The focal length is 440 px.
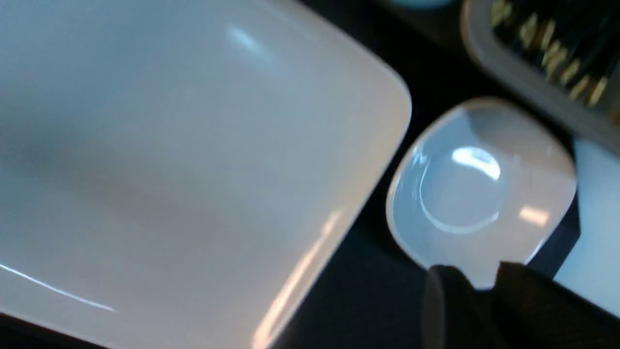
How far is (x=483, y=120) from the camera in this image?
0.948 ft

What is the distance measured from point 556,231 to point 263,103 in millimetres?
223

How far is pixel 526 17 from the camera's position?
29.6 centimetres

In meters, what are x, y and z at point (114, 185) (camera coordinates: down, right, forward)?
(0.002, -0.118, 0.255)

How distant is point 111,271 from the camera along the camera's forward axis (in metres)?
0.262

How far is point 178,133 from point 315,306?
0.472 feet

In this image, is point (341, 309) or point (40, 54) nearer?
point (40, 54)

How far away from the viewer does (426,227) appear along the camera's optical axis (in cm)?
30.8

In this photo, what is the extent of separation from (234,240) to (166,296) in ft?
0.175

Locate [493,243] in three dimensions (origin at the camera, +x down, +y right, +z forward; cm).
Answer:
(4.4, 12.5, 31.5)

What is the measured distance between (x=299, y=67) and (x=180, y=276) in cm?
14.7

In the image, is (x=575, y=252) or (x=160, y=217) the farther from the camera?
(x=575, y=252)

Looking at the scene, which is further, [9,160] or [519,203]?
[519,203]

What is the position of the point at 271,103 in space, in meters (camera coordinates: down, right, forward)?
(-0.049, -0.029, 0.268)

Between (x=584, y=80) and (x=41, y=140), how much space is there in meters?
0.356

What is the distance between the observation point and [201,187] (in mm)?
266

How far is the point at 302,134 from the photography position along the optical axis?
10.85 inches

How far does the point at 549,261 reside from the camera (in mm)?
314

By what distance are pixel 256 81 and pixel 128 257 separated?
0.130m

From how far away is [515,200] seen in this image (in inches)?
12.61

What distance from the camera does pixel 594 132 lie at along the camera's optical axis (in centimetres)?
22.9
